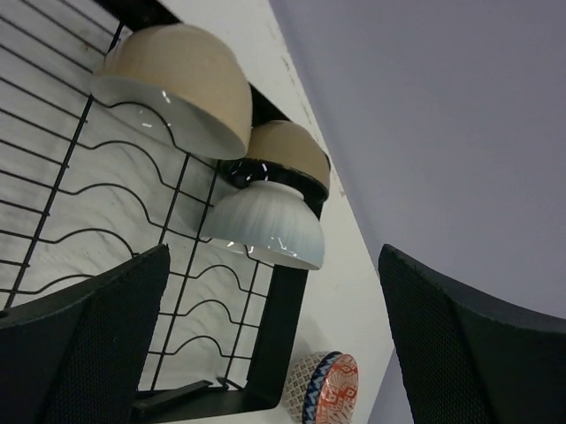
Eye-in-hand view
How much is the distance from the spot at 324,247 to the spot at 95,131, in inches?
Close to 8.4in.
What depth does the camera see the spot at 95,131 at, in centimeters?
Maybe 26.4cm.
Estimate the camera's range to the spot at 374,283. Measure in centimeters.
It's roughly 70.8cm from the lens.
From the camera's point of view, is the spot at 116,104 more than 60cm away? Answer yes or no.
no
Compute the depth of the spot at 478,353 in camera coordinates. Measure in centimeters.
It's roughly 7.6cm from the lens.
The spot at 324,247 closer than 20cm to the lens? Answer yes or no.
no
